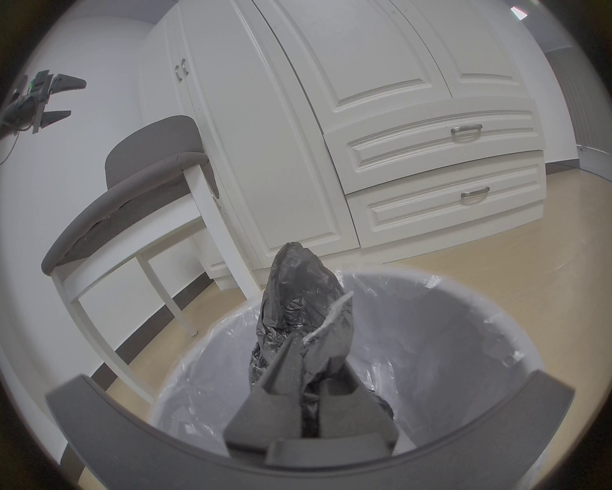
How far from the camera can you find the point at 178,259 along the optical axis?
0.856m

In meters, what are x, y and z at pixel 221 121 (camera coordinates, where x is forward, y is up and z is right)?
(0.456, 0.433, -0.299)

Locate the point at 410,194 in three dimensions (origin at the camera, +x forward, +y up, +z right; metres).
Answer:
(0.415, 0.146, 0.299)

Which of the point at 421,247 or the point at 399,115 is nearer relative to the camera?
the point at 399,115

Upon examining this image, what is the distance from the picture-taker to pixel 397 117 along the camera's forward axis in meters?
0.328

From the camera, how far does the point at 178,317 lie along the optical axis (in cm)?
50.0

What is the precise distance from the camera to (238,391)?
0.120m

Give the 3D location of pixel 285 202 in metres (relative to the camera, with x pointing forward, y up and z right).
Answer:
(0.531, 0.141, -0.069)

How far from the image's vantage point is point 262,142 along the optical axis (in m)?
0.461

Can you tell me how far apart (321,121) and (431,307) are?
494 millimetres

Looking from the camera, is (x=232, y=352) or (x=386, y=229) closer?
(x=232, y=352)

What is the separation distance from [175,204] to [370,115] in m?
0.485

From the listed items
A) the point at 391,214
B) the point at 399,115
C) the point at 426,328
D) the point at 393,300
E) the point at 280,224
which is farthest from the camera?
the point at 280,224

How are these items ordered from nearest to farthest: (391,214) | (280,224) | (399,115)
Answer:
(399,115), (391,214), (280,224)

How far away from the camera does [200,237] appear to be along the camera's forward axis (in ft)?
2.354

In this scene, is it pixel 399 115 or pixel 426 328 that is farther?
pixel 399 115

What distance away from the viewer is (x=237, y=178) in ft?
1.762

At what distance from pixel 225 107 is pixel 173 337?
947 mm

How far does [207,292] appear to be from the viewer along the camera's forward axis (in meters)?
0.903

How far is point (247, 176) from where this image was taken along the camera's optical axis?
0.525 m

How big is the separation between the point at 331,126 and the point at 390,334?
1.599ft

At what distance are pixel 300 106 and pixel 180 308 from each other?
112.0 centimetres
